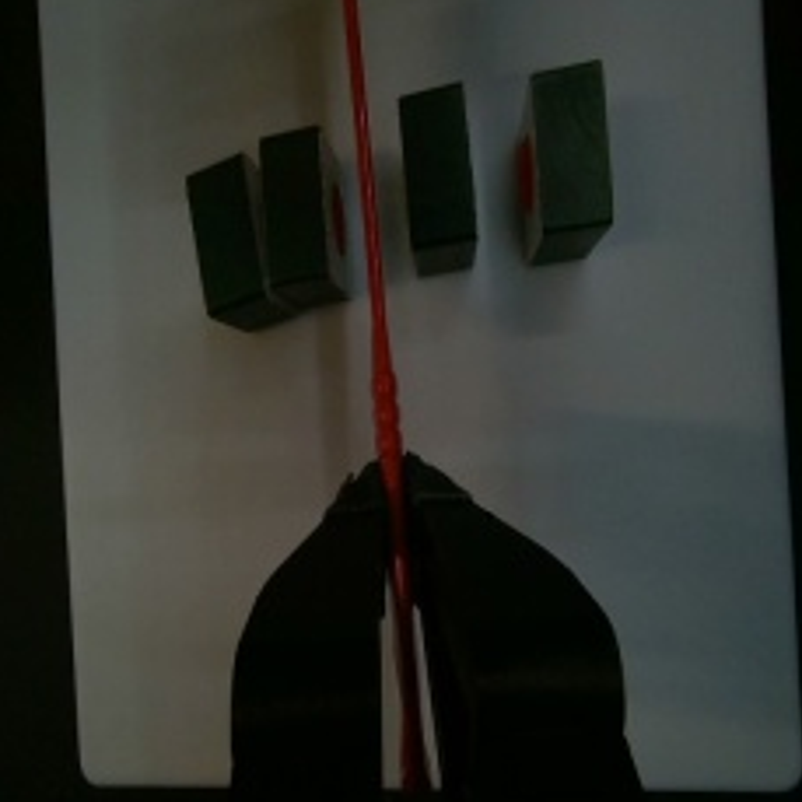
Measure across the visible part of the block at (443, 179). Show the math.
Real size ≈ 1.9 cm
Opposite edges: (408, 183), (471, 177)
Size in pixels = √((471 − 408)² + (183 − 177)²) = 63 px
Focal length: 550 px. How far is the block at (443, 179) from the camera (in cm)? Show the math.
Distance from the camera = focal length × real size ÷ size in pixels = 550 × 1.9 ÷ 63 = 16.6 cm
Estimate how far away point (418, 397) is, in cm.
19.2
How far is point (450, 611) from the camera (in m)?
0.09
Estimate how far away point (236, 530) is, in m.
0.21
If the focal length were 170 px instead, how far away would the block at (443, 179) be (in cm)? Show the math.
Distance from the camera = focal length × real size ÷ size in pixels = 170 × 1.9 ÷ 63 = 5.1 cm
